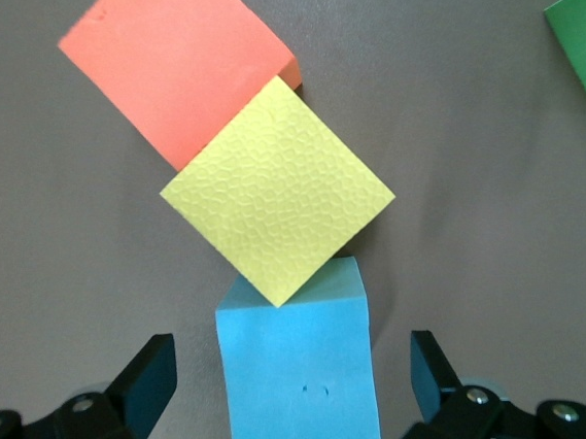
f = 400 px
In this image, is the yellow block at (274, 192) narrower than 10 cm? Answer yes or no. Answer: yes
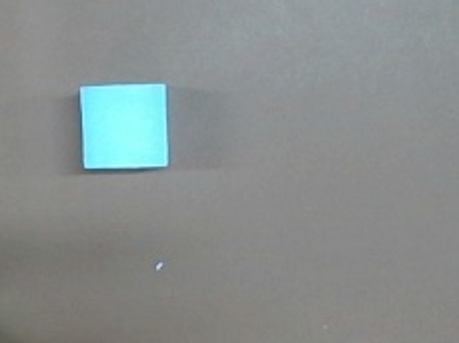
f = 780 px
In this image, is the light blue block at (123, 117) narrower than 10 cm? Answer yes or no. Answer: yes
